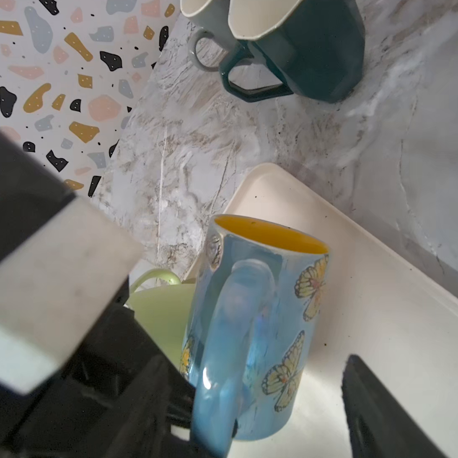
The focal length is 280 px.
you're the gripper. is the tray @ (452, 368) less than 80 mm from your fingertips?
No.

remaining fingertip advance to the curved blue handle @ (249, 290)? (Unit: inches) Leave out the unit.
1.7

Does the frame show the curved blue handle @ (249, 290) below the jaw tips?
No.

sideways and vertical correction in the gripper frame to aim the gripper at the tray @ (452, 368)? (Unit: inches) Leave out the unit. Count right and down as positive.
[4.9, 2.9]

